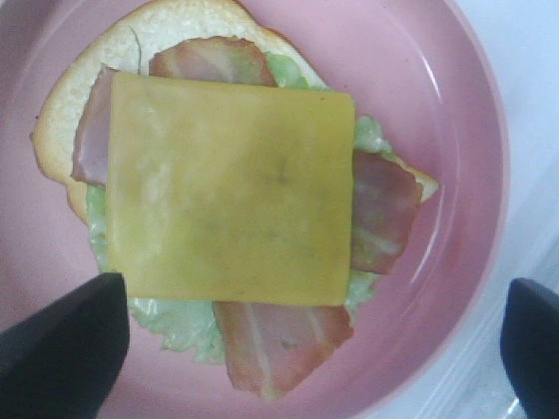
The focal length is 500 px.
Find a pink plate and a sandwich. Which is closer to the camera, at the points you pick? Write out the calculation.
Pink plate: at (377, 26), depth ≈ 20.8 cm
Sandwich: at (192, 48), depth ≈ 17.6 cm
Depths: 17.6 < 20.8
Closer to the camera: sandwich
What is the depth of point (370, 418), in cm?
22.9
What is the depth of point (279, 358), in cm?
18.8
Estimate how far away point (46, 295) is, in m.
0.190
